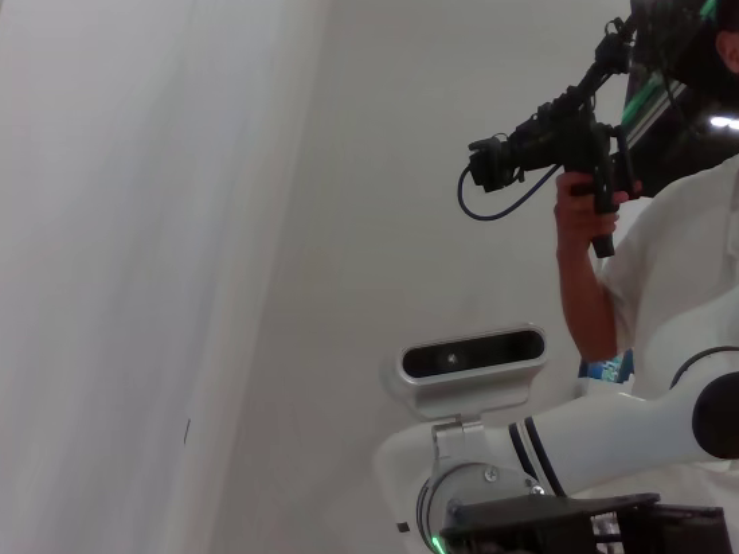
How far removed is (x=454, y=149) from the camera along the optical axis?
69.40 inches

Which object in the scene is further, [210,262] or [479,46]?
[479,46]

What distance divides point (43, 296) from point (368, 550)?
1.082 meters

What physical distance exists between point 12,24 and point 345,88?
116.1cm

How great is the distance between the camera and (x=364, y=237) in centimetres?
174.0

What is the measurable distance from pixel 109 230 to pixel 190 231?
26.2 centimetres

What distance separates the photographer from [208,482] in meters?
1.558

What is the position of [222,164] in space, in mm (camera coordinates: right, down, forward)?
(-225, -172, 1246)

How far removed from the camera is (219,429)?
155.0cm

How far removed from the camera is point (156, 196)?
1.014m

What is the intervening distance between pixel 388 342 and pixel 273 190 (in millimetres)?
404

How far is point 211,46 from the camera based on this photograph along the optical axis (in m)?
1.097

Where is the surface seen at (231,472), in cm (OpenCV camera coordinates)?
(-28.3, 40.2, 168.3)

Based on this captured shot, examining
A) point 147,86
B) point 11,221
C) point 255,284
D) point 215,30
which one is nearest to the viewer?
point 11,221

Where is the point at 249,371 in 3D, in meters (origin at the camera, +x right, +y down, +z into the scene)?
(-0.250, 0.197, 1.698)

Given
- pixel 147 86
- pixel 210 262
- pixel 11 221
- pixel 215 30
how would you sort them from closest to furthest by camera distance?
pixel 11 221 < pixel 147 86 < pixel 215 30 < pixel 210 262

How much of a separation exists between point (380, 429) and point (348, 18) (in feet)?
2.917

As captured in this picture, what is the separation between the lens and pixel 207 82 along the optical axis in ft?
3.650

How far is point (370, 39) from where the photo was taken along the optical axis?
70.11 inches

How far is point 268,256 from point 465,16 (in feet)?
2.242

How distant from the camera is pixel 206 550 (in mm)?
1643

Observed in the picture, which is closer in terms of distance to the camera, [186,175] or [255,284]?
[186,175]

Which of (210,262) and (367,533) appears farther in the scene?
(367,533)
